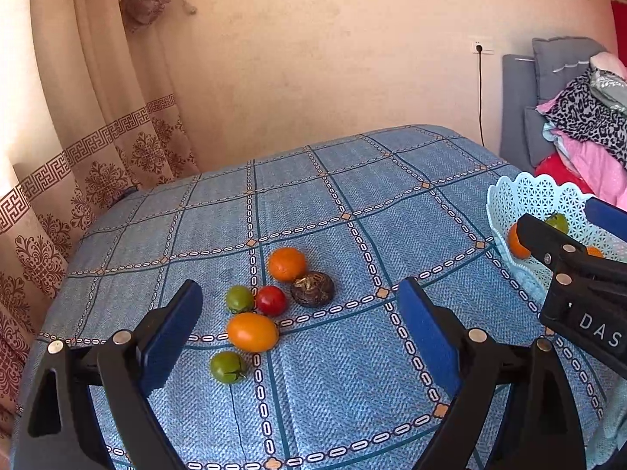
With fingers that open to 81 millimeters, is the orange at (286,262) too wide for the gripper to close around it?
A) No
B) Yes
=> A)
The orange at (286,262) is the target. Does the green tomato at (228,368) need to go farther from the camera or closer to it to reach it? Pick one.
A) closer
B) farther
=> B)
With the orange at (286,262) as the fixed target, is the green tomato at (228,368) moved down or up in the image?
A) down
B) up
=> B)
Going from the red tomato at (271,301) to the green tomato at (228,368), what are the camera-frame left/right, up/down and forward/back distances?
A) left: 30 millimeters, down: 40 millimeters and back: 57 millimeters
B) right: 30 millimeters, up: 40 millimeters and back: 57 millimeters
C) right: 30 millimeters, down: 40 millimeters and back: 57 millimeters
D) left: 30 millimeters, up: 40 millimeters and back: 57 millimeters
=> A)
